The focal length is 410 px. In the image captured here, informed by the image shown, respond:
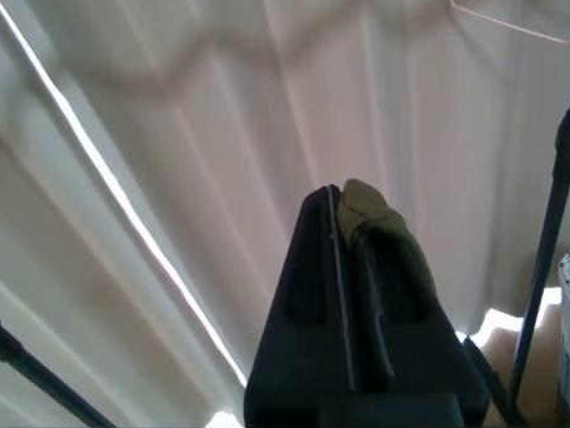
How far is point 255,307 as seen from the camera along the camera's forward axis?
2.779ft

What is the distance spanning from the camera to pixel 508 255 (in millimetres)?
923

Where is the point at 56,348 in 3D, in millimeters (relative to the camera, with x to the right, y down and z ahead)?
(-398, 235, 728)

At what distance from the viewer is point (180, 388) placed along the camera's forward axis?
0.993 meters

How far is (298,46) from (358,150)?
0.591 feet

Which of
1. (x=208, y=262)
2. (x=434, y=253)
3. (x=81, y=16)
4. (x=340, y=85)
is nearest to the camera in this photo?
(x=81, y=16)

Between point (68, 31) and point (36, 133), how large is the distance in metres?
0.133

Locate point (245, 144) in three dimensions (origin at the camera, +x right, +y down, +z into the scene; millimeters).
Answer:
(-55, -97, 571)

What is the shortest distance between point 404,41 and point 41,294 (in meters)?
0.684

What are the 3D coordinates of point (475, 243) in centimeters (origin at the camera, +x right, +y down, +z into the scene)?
(41.4, 6.3, 86.4)

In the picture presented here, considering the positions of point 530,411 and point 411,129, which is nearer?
point 411,129

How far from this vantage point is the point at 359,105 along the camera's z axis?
0.581 m

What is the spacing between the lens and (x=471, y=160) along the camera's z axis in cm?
72.3

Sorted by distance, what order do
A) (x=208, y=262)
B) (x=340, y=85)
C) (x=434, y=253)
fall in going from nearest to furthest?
(x=340, y=85), (x=208, y=262), (x=434, y=253)

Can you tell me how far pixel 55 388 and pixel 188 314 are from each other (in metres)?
0.264

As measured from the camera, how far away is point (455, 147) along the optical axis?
0.701 m

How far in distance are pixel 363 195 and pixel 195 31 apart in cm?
43.8

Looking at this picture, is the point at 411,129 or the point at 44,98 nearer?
the point at 44,98

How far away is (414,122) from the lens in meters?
0.657

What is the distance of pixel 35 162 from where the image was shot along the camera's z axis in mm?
570

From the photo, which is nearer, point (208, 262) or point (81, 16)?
point (81, 16)

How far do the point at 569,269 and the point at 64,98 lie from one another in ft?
2.871

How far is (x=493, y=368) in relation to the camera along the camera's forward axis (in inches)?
40.71
